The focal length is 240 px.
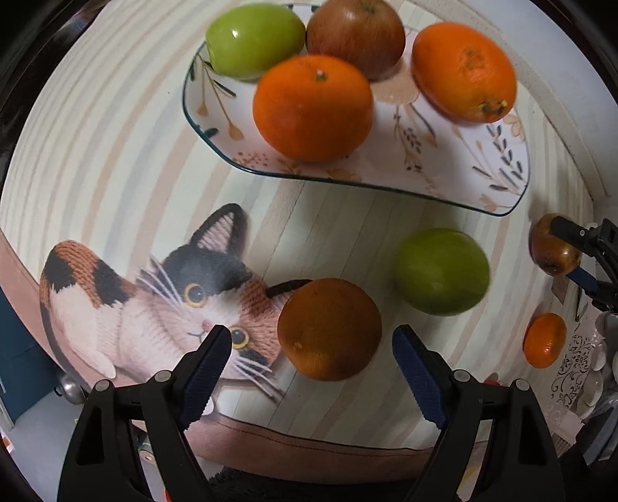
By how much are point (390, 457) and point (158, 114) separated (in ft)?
1.215

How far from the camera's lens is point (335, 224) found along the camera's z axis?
146 millimetres

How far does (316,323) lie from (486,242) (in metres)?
0.164

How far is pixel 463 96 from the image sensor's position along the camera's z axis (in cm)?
9.5

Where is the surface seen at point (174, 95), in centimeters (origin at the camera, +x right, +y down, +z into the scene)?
(-10.4, -12.6, 12.5)

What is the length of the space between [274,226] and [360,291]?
6.5 cm

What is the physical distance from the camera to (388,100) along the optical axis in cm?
13.4

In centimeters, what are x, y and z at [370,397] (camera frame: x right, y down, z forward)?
(4.7, 10.7, 16.1)

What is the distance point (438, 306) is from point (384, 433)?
145 mm

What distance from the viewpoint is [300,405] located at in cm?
15.5

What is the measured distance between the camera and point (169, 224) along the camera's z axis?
0.442 ft

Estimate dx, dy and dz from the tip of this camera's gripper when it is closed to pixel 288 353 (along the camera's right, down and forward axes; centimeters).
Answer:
(-1.1, 1.0, -2.2)

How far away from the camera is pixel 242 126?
0.401 feet

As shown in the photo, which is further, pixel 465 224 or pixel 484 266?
pixel 465 224

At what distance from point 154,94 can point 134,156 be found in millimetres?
55

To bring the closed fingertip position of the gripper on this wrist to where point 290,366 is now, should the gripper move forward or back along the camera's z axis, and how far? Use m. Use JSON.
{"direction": "forward", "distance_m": 0.021}

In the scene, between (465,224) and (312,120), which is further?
(465,224)

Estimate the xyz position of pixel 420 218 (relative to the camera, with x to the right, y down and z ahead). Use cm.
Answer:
(7.6, -3.0, 15.2)

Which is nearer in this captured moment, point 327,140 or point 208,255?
point 327,140

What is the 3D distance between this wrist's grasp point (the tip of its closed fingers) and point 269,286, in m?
0.035

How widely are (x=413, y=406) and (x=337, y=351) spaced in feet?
0.443

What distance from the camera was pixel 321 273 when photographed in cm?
14.8

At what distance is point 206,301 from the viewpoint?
142 millimetres

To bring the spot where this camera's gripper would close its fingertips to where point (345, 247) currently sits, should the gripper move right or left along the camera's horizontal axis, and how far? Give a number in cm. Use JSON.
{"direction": "right", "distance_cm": 2.2}

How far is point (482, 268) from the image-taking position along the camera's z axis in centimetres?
9.9
